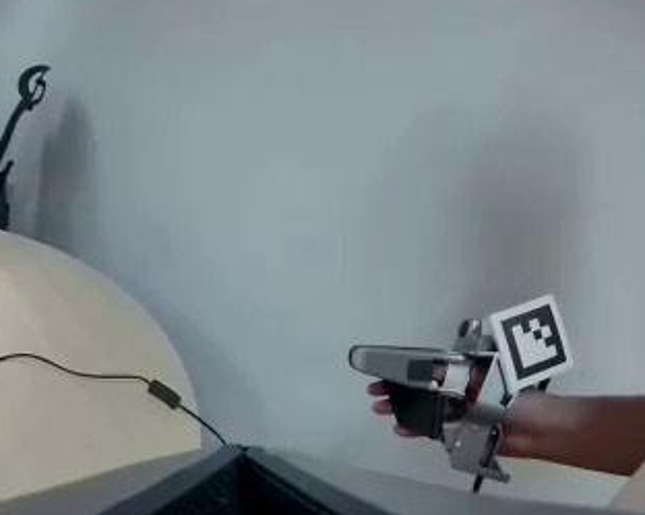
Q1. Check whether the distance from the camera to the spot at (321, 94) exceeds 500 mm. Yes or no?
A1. Yes

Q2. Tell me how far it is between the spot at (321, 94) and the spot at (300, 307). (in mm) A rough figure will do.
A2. 580

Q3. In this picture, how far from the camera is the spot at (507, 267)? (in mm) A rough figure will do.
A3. 700

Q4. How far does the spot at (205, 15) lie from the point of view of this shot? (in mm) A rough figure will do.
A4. 915

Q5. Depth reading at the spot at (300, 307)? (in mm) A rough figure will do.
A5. 850

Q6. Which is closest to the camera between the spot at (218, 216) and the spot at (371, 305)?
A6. spot at (371, 305)

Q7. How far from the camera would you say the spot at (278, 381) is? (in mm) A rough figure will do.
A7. 872

